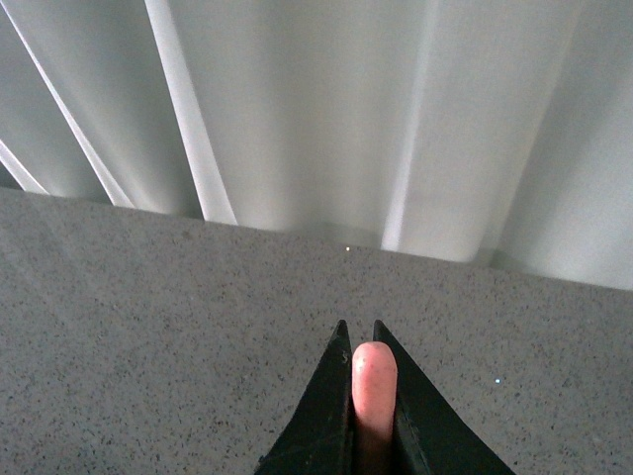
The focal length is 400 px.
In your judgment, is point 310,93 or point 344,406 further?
point 310,93

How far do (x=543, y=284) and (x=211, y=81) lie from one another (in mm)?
330

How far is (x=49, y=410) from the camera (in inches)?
11.61

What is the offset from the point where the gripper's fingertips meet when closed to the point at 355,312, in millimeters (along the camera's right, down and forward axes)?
(26, 38, 241)

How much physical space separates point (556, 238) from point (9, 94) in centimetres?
54.3

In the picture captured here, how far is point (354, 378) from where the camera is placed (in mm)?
75

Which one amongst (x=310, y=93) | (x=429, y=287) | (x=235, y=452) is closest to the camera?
(x=235, y=452)

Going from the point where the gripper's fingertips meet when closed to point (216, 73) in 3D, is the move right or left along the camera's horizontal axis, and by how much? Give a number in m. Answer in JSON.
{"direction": "left", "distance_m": 0.083}

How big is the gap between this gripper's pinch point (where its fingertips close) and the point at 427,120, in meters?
0.22

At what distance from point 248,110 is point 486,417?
29.1cm

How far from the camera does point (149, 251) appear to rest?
1.330 ft

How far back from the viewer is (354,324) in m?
0.33

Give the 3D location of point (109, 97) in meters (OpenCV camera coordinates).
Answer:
(-0.185, -0.130, 0.349)

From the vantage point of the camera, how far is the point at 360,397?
0.07 m

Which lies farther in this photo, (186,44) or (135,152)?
(135,152)

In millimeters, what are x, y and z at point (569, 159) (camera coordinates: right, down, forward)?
(192, -63, 297)

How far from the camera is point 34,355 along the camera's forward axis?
0.33 metres

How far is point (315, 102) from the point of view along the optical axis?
1.088ft

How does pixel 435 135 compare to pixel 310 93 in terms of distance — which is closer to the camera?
pixel 435 135

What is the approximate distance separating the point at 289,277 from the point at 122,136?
212mm

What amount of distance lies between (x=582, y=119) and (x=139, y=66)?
0.36 metres

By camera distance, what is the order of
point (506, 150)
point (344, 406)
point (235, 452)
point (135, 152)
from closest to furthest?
point (344, 406), point (235, 452), point (506, 150), point (135, 152)

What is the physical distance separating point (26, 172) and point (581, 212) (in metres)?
0.58

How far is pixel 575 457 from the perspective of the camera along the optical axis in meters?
0.26

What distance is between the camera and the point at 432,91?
259 mm

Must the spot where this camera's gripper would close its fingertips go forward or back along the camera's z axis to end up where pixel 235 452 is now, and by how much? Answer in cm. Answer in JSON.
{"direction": "forward", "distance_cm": 16.7}

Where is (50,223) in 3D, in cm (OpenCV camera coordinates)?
(-30.5, -2.2, 44.7)
